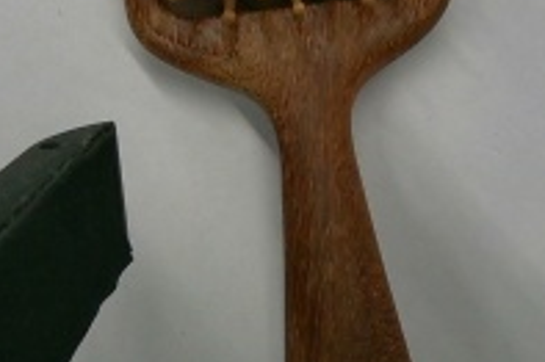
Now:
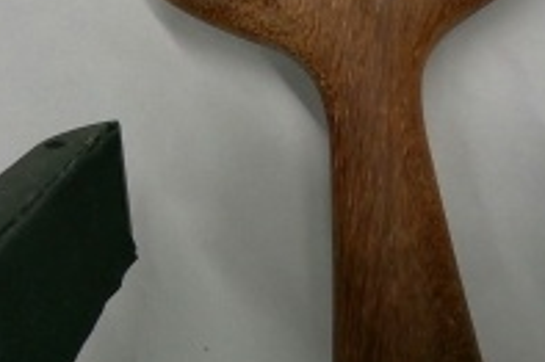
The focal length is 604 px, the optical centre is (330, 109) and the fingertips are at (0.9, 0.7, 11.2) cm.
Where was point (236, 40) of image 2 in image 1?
[206, 84]
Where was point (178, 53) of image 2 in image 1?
[159, 98]
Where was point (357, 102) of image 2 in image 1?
[301, 129]
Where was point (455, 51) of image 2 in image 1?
[378, 91]
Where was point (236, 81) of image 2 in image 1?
[206, 118]
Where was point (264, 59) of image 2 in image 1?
[228, 100]
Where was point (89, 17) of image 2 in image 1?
[87, 69]
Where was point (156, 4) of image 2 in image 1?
[143, 58]
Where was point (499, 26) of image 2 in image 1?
[412, 72]
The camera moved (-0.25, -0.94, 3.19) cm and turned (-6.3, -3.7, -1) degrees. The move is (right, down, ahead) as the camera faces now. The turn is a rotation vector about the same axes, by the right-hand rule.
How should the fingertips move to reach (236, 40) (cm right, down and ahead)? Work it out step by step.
Match in image 1: (206, 84)
Lens distortion: small
With the camera's turn undone = (206, 84) rotated by (6.3, 3.7, 1) degrees = (246, 16)
Disparity in y = 16 - 40 = -24 px
Pixels from centre = 16 - 109 = -93 px
Depth = (focal length * move down - pixels from centre * move ahead) / disparity = (604 * (-0.94) - (-93) * 3.19) / (-24) = (-567.76 - (-296.67)) / (-24) = -271.09 / (-24) = 11.3 cm
Right of the camera = (x - centre x) * depth / focal length = (236 - 330) * 11.3 / 604 = -1.8 cm
Down from the camera = (y - centre y) * depth / focal length = (40 - 109) * 11.3 / 604 = -1.3 cm
From the fingertips = (right, down, depth) - fingertips = (-1.8, -1.3, 11.3) - (0.9, 0.7, 11.2) = (-2.7, -2.0, 0.1) cm
Would closing now pinch that exact spot? no
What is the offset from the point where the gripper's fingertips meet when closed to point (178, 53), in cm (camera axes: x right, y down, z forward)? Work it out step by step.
Match in image 1: (159, 98)
Lens distortion: small
With the camera's turn undone = (159, 98) rotated by (6.3, 3.7, 1) degrees = (200, 29)
Disparity in y = 29 - 53 = -24 px
Pixels from centre = 29 - 109 = -80 px
Depth = (focal length * move down - pixels from centre * move ahead) / disparity = (604 * (-0.94) - (-80) * 3.19) / (-24) = (-567.76 - (-255.2)) / (-24) = -312.56 / (-24) = 13.0 cm
Right of the camera = (x - centre x) * depth / focal length = (178 - 330) * 13.0 / 604 = -3.3 cm
Down from the camera = (y - centre y) * depth / focal length = (53 - 109) * 13.0 / 604 = -1.2 cm
From the fingertips = (right, down, depth) - fingertips = (-3.3, -1.2, 13.0) - (0.9, 0.7, 11.2) = (-4.2, -1.9, 1.8) cm
Would closing now pinch that exact spot? no
